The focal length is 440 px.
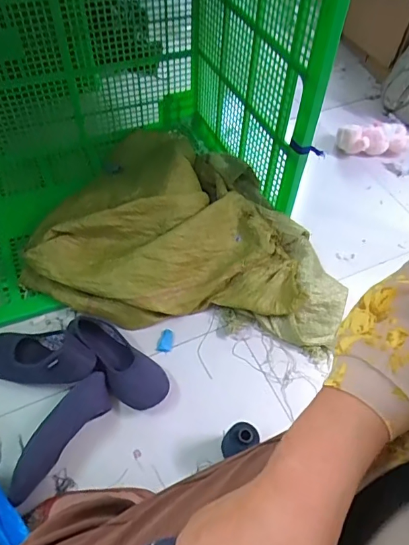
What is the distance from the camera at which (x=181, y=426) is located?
837 mm

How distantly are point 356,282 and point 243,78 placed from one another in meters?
0.583

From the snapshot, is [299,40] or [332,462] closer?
[332,462]

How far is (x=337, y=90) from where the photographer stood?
1610mm

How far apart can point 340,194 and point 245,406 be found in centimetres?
67.9

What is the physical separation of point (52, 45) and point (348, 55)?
3.466ft

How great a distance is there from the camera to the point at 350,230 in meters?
1.258

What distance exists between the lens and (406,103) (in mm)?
1407

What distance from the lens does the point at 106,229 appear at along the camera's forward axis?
0.946m

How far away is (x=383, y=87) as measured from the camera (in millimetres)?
1557

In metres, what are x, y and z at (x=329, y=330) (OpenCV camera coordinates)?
(0.276, 0.128, 0.958)

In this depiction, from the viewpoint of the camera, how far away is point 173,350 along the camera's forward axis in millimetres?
932

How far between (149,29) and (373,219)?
78.5cm

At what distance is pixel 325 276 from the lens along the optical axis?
39.96 inches

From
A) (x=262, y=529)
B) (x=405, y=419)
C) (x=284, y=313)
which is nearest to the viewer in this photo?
(x=262, y=529)

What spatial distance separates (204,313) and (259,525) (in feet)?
2.483

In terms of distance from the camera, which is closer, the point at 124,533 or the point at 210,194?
the point at 124,533

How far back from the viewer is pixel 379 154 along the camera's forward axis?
1344mm

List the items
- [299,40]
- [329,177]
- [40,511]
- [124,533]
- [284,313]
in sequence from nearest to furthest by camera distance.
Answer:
[124,533] → [40,511] → [299,40] → [284,313] → [329,177]

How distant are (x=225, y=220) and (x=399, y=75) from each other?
950mm

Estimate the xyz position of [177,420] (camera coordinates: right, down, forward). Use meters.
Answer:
(-0.053, 0.286, 0.844)

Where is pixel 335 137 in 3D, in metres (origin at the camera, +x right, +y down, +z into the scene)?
(0.427, -0.440, 1.421)

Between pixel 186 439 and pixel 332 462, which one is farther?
pixel 186 439
